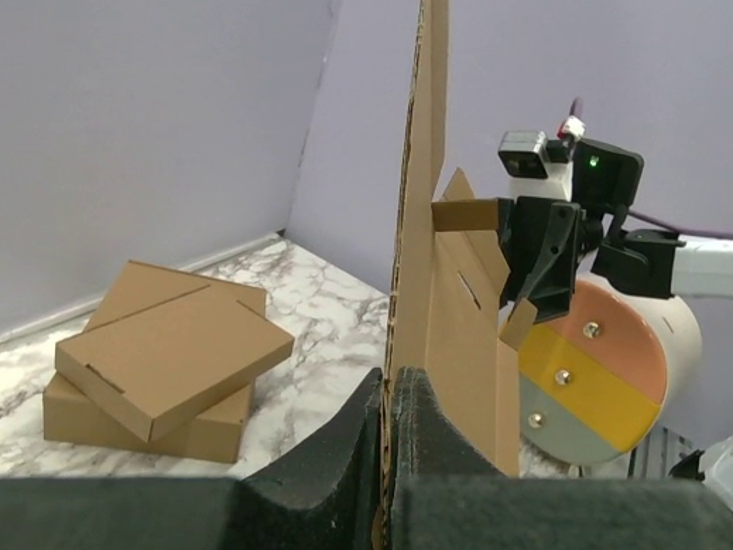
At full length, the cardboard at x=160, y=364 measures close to 19.7 cm.
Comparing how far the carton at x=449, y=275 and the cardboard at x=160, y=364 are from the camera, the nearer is the carton.
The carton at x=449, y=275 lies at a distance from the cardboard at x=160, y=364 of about 33.9 cm.
